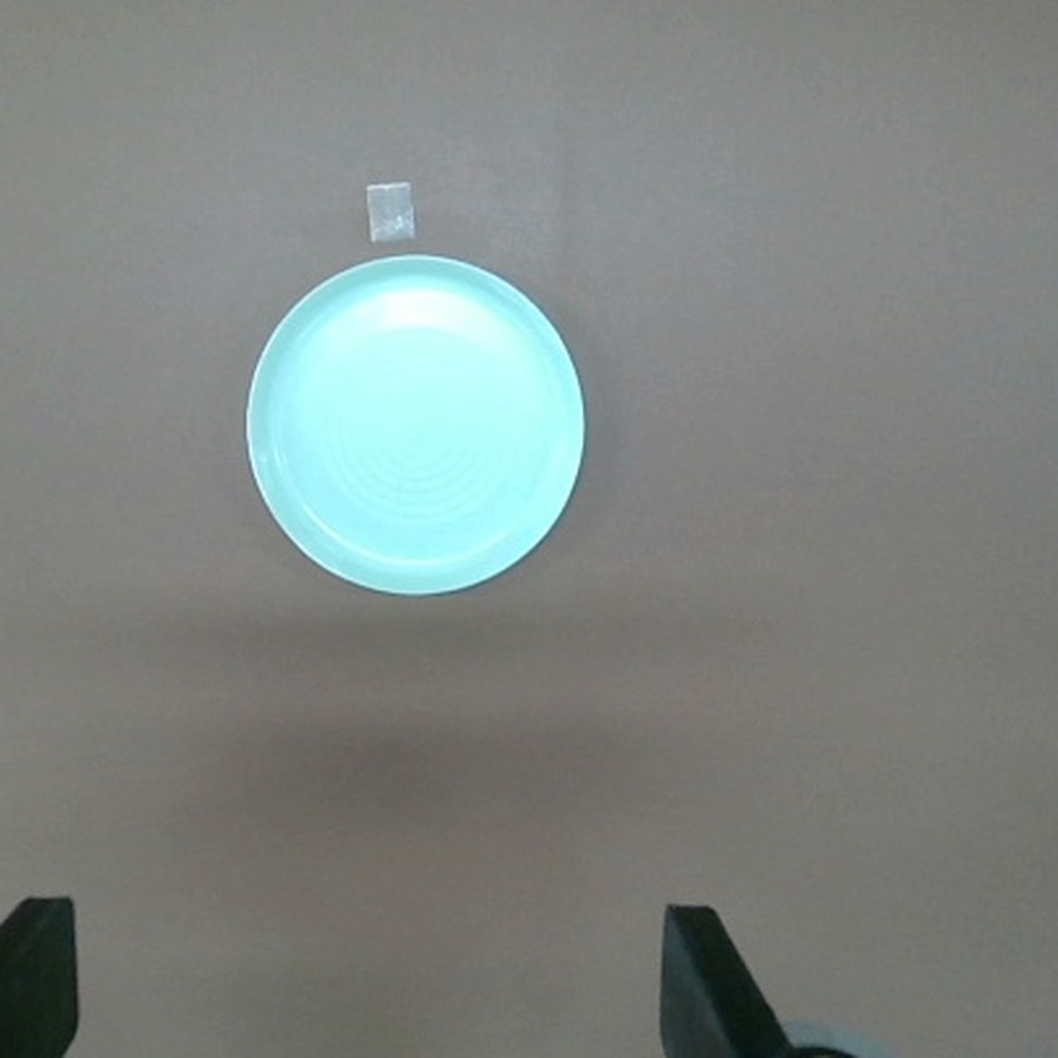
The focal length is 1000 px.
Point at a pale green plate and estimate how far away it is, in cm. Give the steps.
Location: (414, 427)
Edge pixels: (416, 255), (416, 594)
Apparent span = 594 - 255 = 339 px
Real span ≈ 18.6 cm
Distance = focal length * real span / apparent span = 1000 * 18.6 / 339 = 54.9 cm
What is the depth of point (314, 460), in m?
0.562
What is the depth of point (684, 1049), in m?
0.136
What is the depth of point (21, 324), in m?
0.555
